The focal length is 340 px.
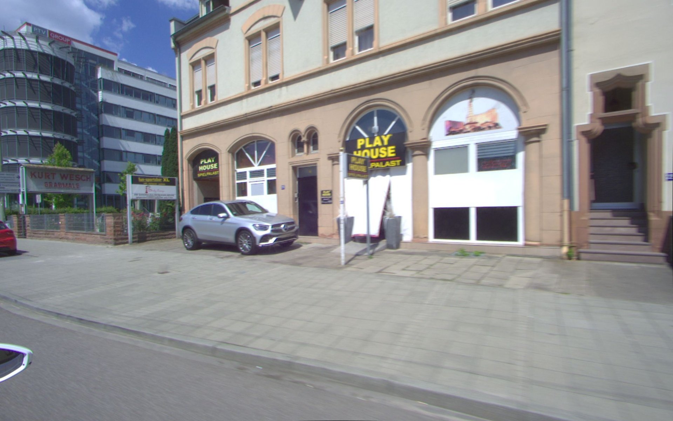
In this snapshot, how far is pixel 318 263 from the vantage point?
27.7 ft

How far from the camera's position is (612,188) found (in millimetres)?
8652

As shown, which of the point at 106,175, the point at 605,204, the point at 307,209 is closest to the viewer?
the point at 605,204

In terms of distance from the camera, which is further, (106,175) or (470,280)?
(106,175)

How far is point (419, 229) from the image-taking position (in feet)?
32.2

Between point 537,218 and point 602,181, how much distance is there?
7.70 ft

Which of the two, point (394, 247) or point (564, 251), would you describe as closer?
point (564, 251)

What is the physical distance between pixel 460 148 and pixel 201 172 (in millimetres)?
12220

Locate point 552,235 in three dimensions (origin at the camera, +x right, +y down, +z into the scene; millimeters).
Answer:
(4955, 423, 7915)

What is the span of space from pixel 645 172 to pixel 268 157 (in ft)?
38.4

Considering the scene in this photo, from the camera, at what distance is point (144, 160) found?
52499 mm

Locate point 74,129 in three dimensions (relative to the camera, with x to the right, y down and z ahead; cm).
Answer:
(-3275, -1046, 4286)

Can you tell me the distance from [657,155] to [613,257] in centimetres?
213

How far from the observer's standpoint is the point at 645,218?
25.1 feet

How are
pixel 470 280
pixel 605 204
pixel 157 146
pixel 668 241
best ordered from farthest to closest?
1. pixel 157 146
2. pixel 605 204
3. pixel 668 241
4. pixel 470 280

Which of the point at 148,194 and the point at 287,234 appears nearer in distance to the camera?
the point at 287,234

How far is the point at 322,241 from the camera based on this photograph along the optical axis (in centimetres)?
1175

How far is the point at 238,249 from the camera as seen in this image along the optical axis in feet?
36.7

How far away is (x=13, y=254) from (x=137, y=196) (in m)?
4.82

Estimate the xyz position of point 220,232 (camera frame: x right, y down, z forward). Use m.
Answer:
(-3.69, 0.47, 10.86)

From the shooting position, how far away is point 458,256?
28.2 ft

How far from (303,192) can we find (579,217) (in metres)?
8.42

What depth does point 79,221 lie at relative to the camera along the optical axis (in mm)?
16642
